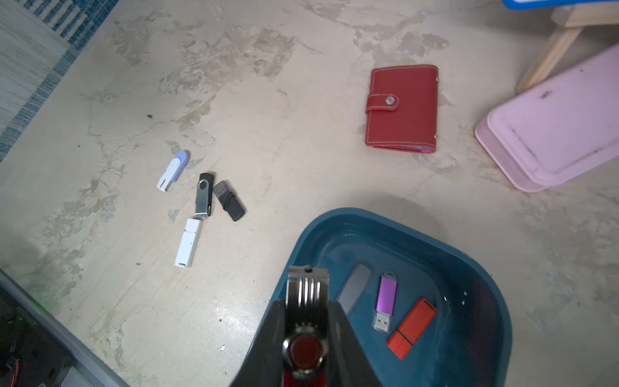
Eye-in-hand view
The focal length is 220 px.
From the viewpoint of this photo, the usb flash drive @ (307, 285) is 89mm away.
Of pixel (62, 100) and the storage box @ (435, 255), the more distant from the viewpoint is pixel (62, 100).
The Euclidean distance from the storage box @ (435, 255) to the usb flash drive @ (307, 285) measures 152mm.
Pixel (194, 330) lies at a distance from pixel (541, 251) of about 378mm.
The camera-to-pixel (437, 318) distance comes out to 214mm.
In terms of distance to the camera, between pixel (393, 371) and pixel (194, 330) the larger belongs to pixel (194, 330).
